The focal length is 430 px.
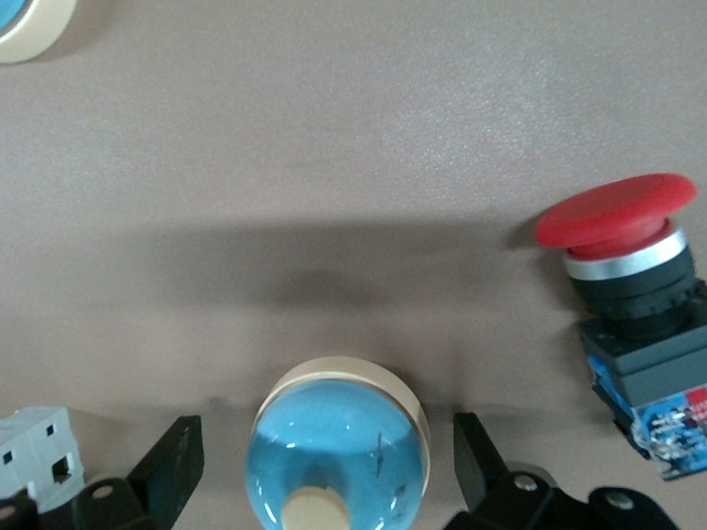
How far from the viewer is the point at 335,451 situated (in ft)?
0.406

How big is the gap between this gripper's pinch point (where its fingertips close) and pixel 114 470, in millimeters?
93

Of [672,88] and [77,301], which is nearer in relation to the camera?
[672,88]

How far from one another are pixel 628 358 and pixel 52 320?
7.85 inches

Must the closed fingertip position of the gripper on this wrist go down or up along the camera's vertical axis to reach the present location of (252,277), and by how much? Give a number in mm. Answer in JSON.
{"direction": "up", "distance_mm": 56}

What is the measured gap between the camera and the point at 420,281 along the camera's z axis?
14.5 cm

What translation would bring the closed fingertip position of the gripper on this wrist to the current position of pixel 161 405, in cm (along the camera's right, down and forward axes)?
(-6.5, -0.5, 0.3)

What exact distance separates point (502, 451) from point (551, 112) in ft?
0.379

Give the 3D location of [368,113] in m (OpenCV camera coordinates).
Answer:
(0.004, -0.050, 0.138)

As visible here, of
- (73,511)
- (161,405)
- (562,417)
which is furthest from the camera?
(161,405)

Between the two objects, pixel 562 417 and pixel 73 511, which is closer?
pixel 73 511

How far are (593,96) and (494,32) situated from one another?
36mm

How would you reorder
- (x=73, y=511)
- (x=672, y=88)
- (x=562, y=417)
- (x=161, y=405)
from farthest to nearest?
(x=161, y=405) > (x=562, y=417) > (x=672, y=88) > (x=73, y=511)

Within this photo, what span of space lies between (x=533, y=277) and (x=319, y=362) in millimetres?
78

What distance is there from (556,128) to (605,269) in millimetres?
48

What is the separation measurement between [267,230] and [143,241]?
48 mm

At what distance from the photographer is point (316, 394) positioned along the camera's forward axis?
0.432 ft

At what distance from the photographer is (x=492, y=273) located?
0.141m

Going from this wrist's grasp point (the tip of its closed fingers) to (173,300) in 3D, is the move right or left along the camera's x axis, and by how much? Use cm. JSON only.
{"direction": "left", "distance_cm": 5.7}

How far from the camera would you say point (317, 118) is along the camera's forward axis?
14.0cm

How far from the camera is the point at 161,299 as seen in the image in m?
0.159

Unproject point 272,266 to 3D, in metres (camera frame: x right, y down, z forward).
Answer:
(-0.029, 0.000, 0.151)

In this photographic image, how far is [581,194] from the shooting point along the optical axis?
0.131m

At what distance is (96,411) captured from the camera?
0.171m

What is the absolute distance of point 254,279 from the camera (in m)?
0.153

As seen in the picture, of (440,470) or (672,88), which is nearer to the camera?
(672,88)

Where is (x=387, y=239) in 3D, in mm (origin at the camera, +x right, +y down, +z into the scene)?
(11, -9, 144)
